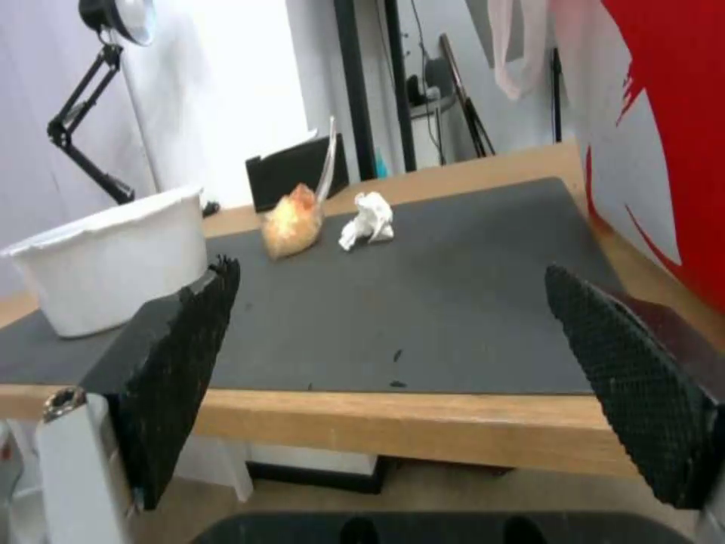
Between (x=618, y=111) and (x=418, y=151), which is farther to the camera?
(x=418, y=151)

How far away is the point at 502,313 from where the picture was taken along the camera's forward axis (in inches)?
10.73

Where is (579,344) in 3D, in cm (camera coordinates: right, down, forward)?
(6.2, 1.6, 10.5)

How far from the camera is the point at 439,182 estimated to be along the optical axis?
680mm

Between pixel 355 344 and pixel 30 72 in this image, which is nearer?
pixel 355 344

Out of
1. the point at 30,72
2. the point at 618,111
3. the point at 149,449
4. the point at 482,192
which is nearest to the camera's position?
the point at 149,449

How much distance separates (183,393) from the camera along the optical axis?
3.44 inches

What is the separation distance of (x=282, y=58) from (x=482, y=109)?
2233mm

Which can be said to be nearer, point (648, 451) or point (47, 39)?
point (648, 451)

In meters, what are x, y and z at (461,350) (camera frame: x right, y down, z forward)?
(0.066, 0.040, 0.249)

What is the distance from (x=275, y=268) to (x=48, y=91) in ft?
3.76

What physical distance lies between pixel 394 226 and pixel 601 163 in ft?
0.93

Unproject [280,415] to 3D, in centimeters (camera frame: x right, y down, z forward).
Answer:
(-5.7, 7.5, 25.3)

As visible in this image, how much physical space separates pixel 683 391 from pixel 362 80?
101.5cm

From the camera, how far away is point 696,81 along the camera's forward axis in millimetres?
164

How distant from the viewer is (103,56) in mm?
869

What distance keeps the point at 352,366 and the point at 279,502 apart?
1.14m

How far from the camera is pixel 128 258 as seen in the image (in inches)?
16.49

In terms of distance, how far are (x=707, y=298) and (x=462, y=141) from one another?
8.046 ft

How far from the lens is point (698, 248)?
188mm

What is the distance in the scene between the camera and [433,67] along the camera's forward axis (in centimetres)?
232.5

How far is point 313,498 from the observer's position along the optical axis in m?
1.22

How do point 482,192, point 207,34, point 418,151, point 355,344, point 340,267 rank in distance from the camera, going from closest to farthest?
1. point 355,344
2. point 340,267
3. point 482,192
4. point 207,34
5. point 418,151
